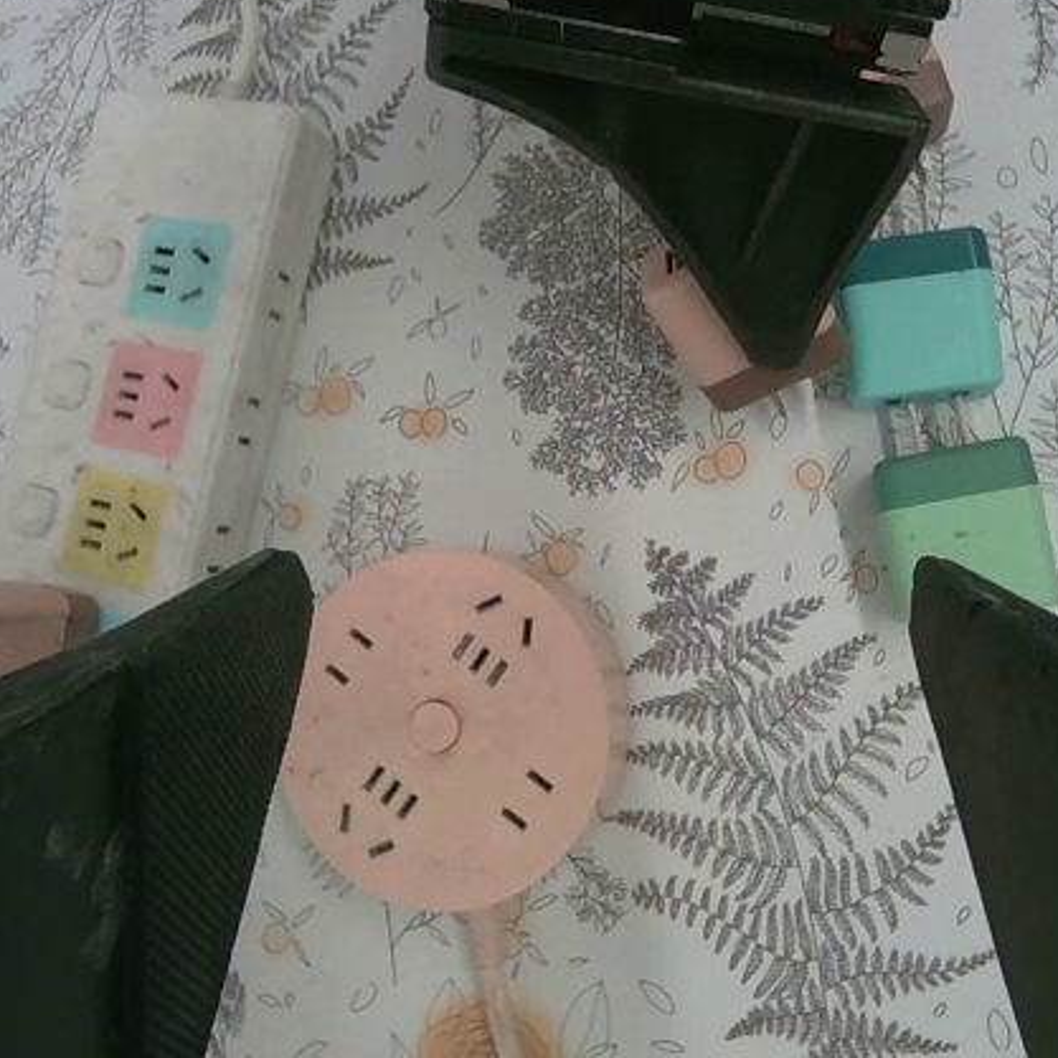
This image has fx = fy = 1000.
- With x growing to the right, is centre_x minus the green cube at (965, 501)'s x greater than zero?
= no
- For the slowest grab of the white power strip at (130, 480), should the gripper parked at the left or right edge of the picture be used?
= right
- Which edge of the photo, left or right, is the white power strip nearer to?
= left
